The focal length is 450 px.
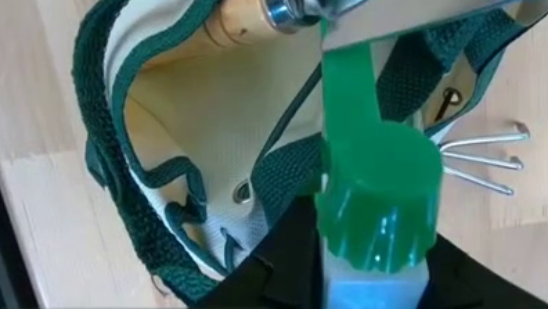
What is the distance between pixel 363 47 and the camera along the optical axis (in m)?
0.099

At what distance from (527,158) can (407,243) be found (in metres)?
0.231

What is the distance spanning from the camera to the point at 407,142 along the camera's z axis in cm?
7.3

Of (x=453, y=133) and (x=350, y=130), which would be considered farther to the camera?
(x=453, y=133)

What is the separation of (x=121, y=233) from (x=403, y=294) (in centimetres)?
22.9

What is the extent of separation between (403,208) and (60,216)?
249 mm

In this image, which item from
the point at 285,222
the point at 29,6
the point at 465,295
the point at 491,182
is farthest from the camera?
the point at 491,182

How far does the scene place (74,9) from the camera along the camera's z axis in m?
0.236

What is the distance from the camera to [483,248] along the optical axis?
0.275 meters

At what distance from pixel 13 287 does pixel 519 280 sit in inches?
12.32

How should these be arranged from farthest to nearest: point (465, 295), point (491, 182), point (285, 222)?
point (491, 182) → point (285, 222) → point (465, 295)

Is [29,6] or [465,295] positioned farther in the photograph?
[29,6]

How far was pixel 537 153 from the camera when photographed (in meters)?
0.258

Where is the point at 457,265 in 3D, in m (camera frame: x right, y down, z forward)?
(0.029, 0.018, 0.070)

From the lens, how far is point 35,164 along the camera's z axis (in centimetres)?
26.0

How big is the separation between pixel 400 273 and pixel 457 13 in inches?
2.18

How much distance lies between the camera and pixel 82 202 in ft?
0.873

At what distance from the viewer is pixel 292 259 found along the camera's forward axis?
74 mm

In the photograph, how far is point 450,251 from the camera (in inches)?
2.97

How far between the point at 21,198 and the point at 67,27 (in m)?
0.102

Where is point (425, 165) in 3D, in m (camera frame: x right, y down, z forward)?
(0.024, 0.002, 0.070)

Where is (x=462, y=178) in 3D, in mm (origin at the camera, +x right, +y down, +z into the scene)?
(113, 14, 262)
